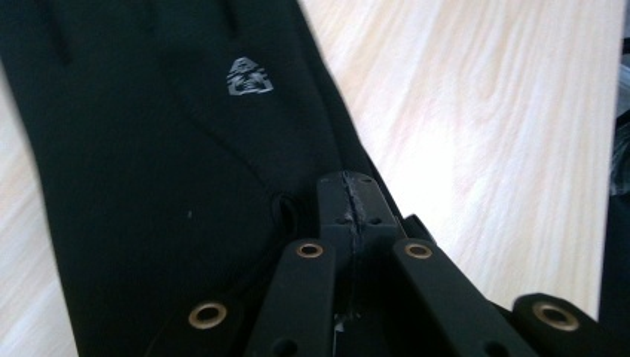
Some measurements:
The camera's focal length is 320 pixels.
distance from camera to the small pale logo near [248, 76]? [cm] About 11.9 cm from the camera.
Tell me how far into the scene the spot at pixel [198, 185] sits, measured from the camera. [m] It's about 0.097 m away.
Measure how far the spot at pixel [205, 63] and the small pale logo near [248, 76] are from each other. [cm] Looks like 1.6 cm.
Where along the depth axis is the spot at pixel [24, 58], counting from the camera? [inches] The depth is 3.9 in.
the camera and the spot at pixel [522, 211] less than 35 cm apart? yep
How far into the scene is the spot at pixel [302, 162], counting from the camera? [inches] Its depth is about 4.3 in.
